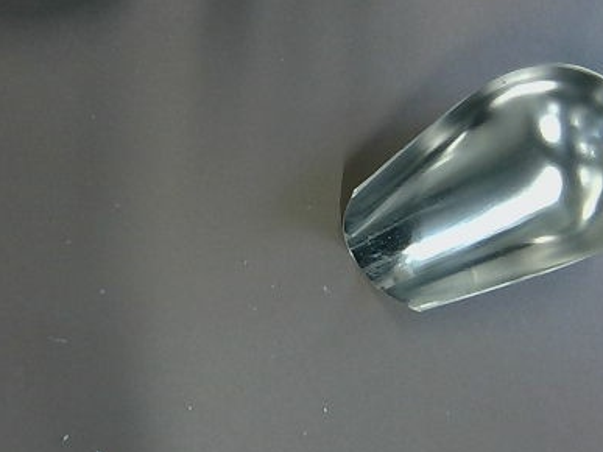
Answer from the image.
Q: Estimate depth: point (89, 239). I need it in metres. Number only.
A: 0.363
Q: Estimate depth: point (271, 120). I need it in metres. Number only.
A: 0.372
Q: Estimate depth: point (267, 223). I need it in metres. Number only.
A: 0.375
Q: Estimate depth: point (276, 70). I need it in metres. Number only.
A: 0.370
